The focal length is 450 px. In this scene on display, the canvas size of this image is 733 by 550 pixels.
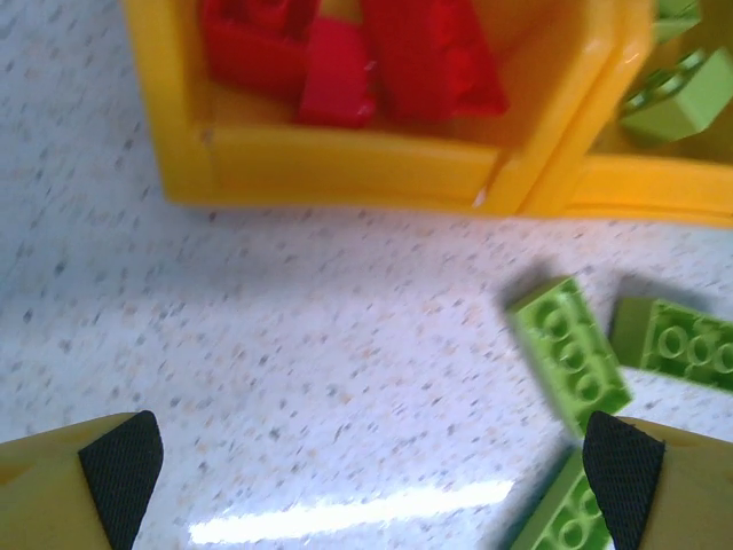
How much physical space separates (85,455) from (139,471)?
0.018m

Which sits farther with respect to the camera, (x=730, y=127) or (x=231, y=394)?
(x=730, y=127)

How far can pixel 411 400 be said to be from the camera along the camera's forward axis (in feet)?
0.604

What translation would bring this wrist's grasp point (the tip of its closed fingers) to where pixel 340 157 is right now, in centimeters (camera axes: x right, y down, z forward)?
(-0.9, -6.9, 4.2)

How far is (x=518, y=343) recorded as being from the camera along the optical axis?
196mm

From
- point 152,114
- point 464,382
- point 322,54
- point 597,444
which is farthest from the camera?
point 464,382

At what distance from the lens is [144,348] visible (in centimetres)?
16.0

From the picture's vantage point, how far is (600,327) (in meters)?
0.207

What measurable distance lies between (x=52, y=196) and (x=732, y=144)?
27.5cm

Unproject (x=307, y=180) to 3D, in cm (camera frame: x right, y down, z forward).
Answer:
(-1.8, -2.9, 13.9)

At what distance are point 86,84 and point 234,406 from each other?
127 mm

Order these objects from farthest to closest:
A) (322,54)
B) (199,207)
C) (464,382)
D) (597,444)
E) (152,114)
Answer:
(464,382) > (199,207) > (322,54) > (152,114) > (597,444)

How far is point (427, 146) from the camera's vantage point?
13.9cm

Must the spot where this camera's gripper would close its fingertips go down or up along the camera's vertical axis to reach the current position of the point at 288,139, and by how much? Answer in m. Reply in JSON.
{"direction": "up", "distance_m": 0.073}

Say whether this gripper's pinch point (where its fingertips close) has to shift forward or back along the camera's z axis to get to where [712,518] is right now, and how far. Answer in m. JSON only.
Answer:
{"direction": "back", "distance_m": 0.033}

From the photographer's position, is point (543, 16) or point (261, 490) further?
point (261, 490)

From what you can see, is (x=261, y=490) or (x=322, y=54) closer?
(x=322, y=54)

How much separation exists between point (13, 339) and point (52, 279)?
24 millimetres

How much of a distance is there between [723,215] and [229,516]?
232mm

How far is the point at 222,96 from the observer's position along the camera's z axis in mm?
163

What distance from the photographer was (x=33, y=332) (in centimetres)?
15.1

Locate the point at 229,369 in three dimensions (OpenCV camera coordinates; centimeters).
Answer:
(-5.1, 3.6, 16.7)

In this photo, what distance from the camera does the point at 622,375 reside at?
8.26 inches

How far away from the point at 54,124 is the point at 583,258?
0.723ft

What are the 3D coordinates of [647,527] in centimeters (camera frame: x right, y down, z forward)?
(4.7, 4.2, 7.3)

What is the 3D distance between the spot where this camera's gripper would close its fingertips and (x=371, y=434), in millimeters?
92

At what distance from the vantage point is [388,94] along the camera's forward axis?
0.492ft
